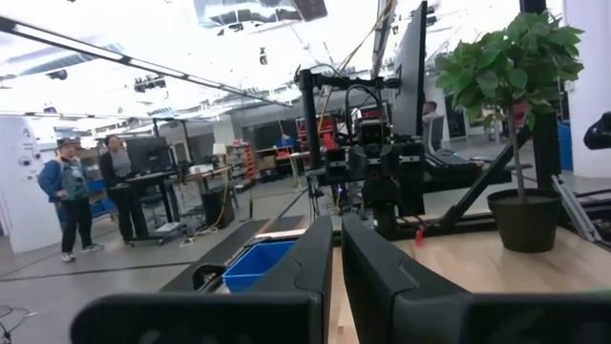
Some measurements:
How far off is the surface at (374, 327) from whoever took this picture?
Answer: 7 centimeters
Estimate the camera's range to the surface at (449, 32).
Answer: 421 centimeters
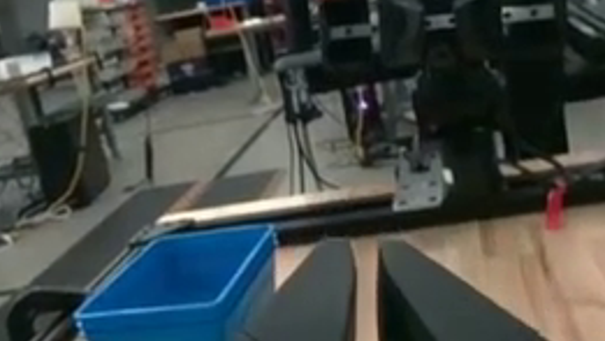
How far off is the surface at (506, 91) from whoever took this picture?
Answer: 75 centimeters
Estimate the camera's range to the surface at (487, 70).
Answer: 73 centimeters
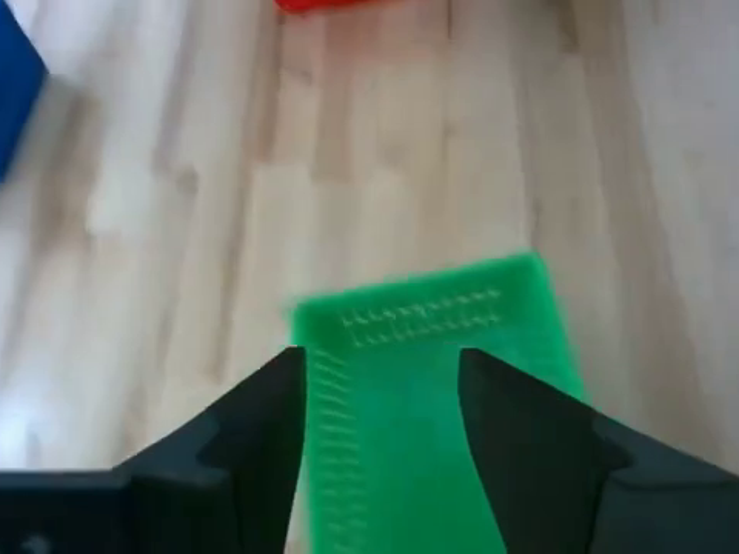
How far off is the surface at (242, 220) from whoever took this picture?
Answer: 31 centimeters
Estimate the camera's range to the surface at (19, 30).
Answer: 39 centimeters
